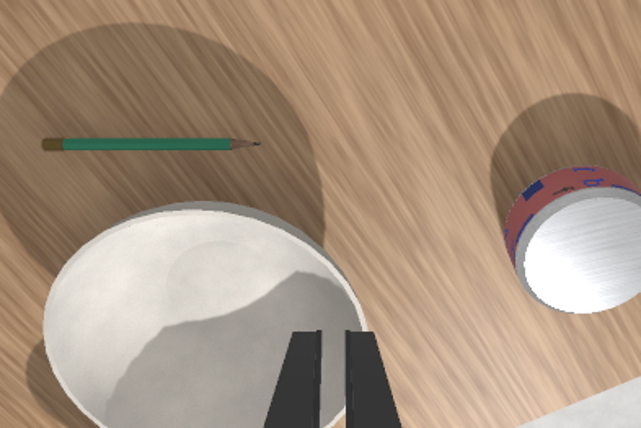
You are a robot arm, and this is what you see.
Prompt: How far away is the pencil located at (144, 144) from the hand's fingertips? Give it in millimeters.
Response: ~249 mm

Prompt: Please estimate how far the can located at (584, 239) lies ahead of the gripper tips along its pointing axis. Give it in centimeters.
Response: ~19.1 cm

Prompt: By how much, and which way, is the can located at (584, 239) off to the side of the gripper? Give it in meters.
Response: right 0.138 m

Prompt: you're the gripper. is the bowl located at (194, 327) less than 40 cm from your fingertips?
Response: yes

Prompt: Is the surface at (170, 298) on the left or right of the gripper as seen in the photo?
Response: left

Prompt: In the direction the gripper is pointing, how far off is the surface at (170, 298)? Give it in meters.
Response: ~0.224 m

